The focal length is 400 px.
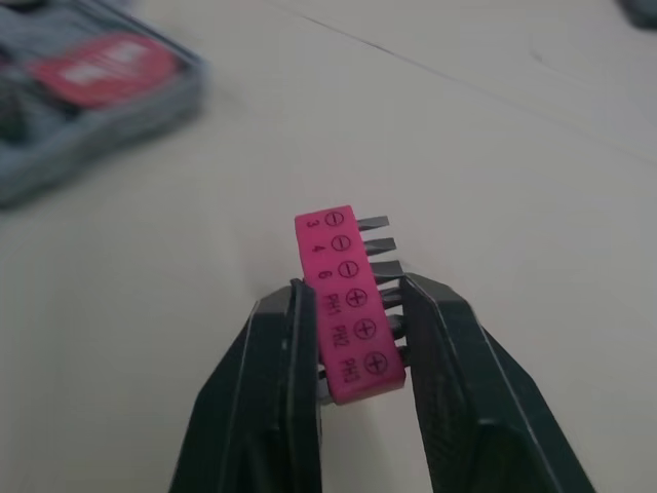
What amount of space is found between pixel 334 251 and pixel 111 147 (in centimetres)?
13.9

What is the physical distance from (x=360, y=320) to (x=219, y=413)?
40mm

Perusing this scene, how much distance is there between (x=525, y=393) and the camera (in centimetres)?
6.0

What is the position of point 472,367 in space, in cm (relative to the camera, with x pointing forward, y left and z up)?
(6.2, -2.2, -1.8)

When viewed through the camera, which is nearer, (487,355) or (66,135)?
(487,355)

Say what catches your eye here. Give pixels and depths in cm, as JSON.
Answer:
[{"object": "pink bit holder", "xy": [344, 308], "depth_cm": 9.3}]

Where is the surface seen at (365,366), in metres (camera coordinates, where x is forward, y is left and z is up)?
(0.086, -0.007, -0.025)

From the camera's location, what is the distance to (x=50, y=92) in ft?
0.62

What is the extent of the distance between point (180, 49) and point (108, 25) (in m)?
0.07

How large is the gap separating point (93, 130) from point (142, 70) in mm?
47

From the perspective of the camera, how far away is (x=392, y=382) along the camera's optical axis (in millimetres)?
85

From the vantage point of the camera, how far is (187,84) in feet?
0.65

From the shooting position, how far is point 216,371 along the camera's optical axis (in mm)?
66

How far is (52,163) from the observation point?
0.546 feet

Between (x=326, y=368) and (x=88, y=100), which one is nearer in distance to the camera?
(x=326, y=368)

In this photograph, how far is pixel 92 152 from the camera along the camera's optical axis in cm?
17.8

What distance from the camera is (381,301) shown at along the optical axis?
3.68 inches
